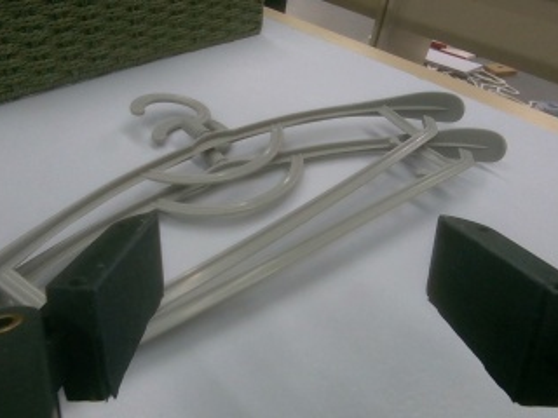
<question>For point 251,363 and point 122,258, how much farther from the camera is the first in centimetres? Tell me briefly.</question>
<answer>Point 251,363 is 11.2 cm farther back.</answer>
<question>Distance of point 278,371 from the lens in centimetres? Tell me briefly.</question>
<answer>Around 18.3 cm.</answer>
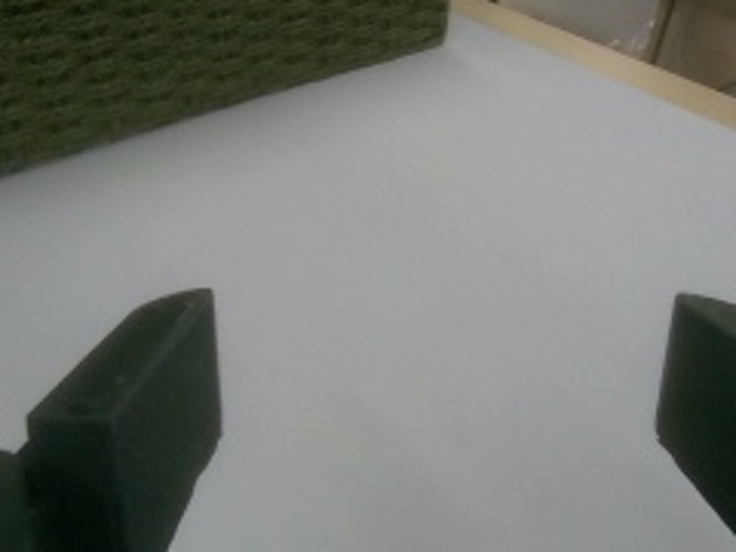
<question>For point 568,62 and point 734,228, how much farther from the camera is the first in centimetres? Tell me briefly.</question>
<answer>Point 568,62 is 15.1 cm farther back.</answer>
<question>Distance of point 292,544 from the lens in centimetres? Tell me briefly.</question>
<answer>Around 20.7 cm.</answer>
